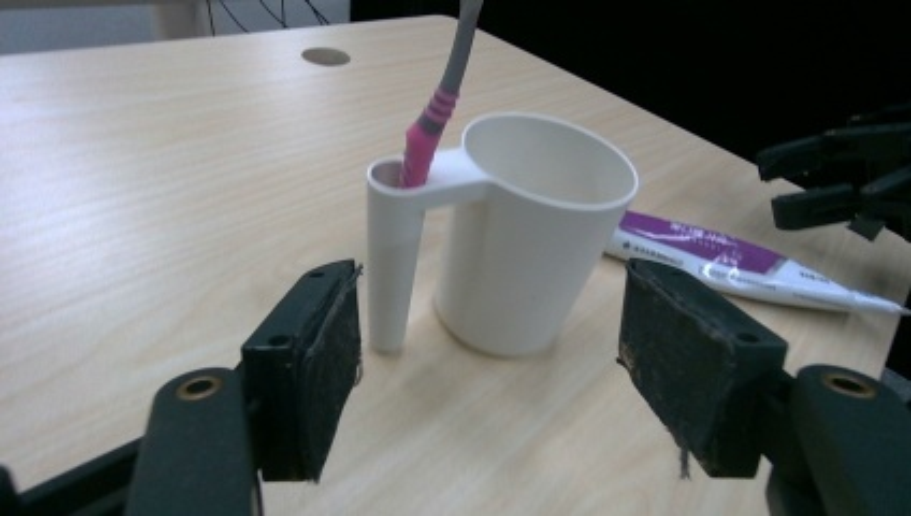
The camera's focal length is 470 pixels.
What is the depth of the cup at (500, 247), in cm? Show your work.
Real size ≈ 11.7 cm
Opposite edges: (498, 355), (504, 112)
Apparent size = √((504 − 498)² + (355 − 112)²) = 243 px
Distance = focal length × real size / apparent size = 470 × 11.7 / 243 = 22.6 cm
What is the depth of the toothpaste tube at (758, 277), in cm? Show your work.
Real size ≈ 3.2 cm
Opposite edges: (752, 297), (768, 250)
Apparent size = √((768 − 752)² + (297 − 250)²) = 50 px
Distance = focal length × real size / apparent size = 470 × 3.2 / 50 = 30.1 cm
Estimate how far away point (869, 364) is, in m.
0.279
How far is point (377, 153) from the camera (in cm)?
35.9
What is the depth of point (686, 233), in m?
0.299
